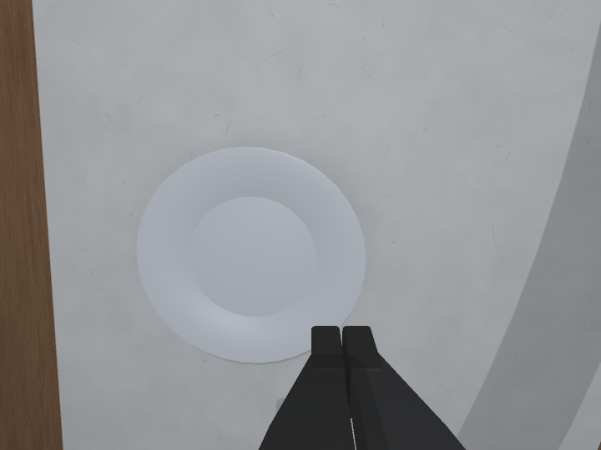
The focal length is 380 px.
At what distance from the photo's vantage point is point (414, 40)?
32.8cm

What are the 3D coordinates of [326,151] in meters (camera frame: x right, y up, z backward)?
(0.024, 0.068, -0.354)

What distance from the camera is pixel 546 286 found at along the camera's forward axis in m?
0.383

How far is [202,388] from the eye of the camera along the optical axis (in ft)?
1.392

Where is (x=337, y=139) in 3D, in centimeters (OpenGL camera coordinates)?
(3.4, 7.8, -35.1)

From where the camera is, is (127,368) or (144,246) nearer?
(144,246)

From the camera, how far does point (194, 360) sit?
41.5 cm

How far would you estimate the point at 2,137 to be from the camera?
1.075 meters

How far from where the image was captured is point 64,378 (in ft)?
1.394

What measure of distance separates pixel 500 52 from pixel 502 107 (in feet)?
0.150

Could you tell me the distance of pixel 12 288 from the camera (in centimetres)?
119.7

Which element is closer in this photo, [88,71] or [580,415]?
[88,71]

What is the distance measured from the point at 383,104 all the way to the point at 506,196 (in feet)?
0.477

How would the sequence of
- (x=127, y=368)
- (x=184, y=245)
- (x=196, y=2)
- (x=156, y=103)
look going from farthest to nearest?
1. (x=127, y=368)
2. (x=184, y=245)
3. (x=156, y=103)
4. (x=196, y=2)

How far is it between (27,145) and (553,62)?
48.92 inches

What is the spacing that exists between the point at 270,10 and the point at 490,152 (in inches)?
9.13

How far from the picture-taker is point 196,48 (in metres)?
0.333
